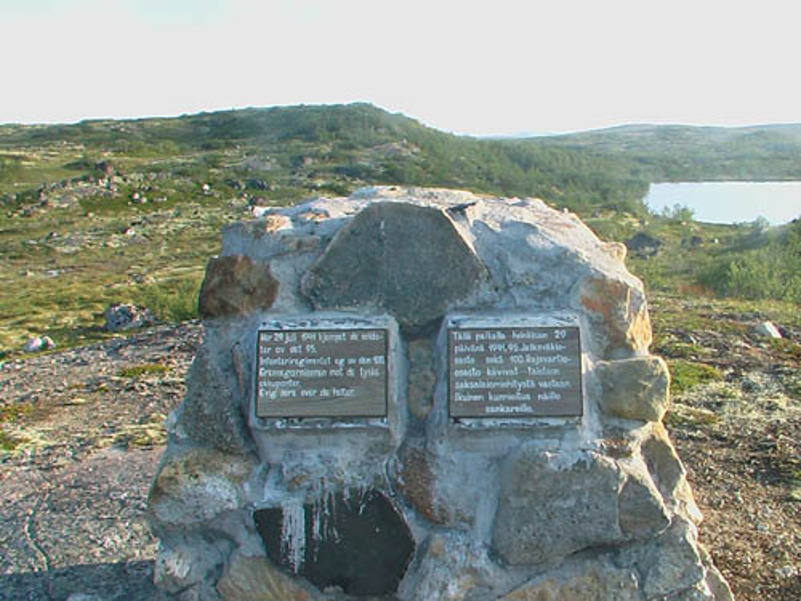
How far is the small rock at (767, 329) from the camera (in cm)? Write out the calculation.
Endpoints: (755, 327), (782, 336)
Real size ≈ 30.6 cm
Size in pixels = √((782 - 755)² + (336 - 327)²) = 28 px
Focal length ≈ 730 px
Distance from the camera = focal length × real size / size in pixels = 730 × 30.6 / 28 = 797.8 cm
